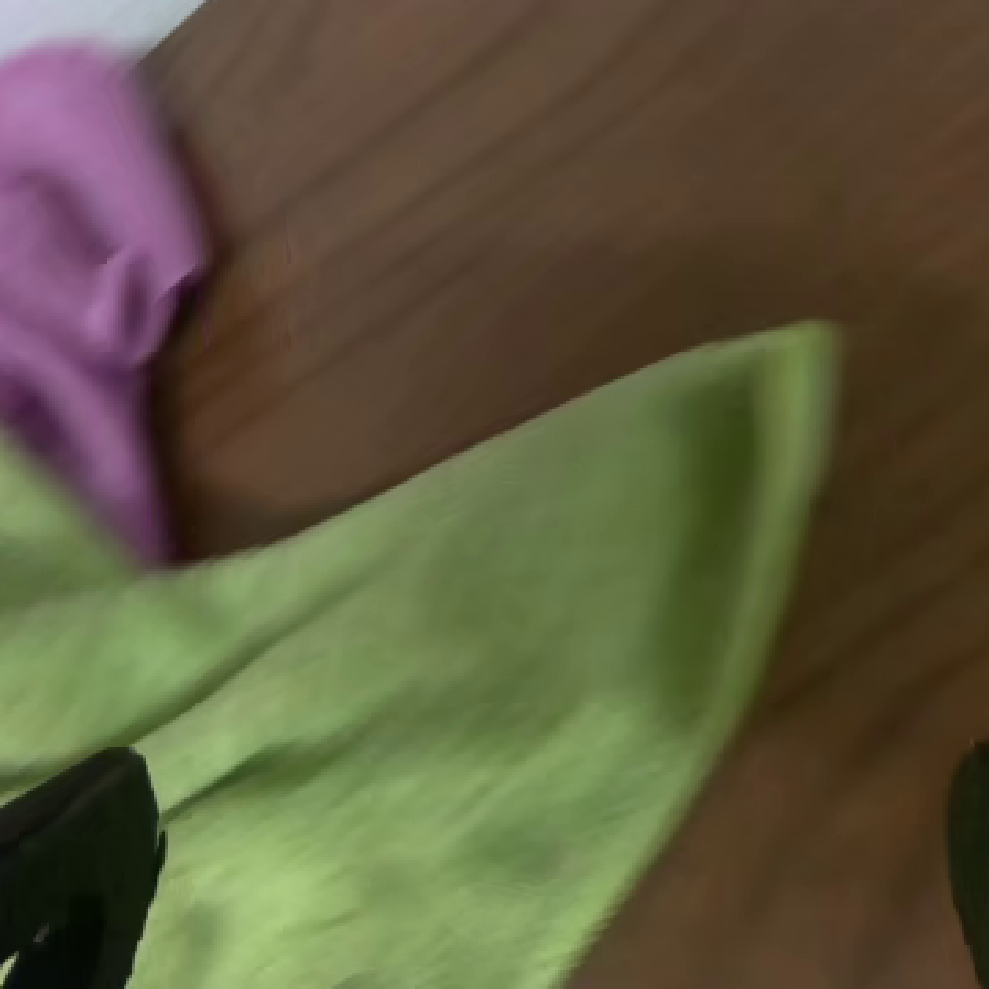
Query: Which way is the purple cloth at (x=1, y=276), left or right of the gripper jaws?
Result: left
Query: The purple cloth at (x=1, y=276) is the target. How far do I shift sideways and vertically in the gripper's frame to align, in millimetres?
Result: left: 129 millimetres and up: 30 millimetres
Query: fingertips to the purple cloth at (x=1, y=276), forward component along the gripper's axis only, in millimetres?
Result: about 140 millimetres
